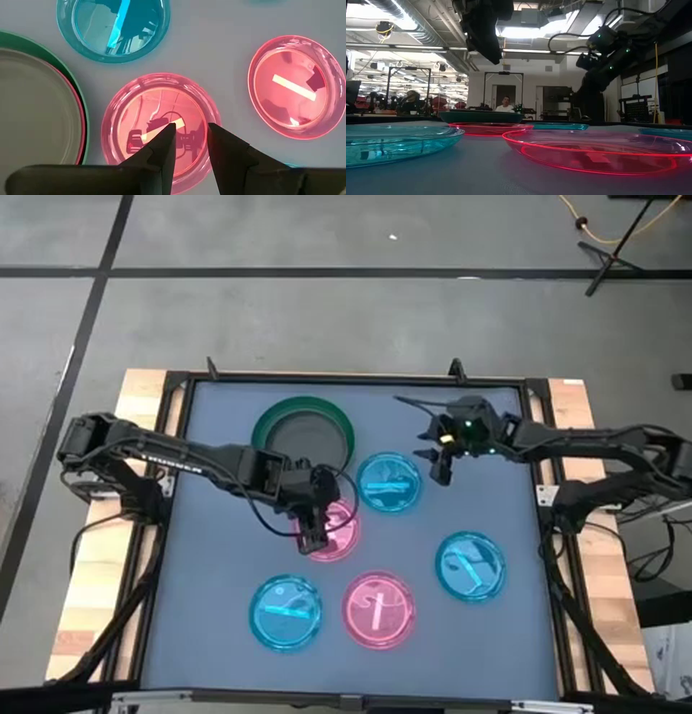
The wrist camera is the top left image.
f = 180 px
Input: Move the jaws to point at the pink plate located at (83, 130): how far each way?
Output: left: 113 mm / down: 45 mm
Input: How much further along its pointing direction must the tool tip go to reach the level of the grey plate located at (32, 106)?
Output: 87 mm
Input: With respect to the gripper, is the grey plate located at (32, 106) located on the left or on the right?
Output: left
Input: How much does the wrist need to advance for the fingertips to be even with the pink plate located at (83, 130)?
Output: 76 mm
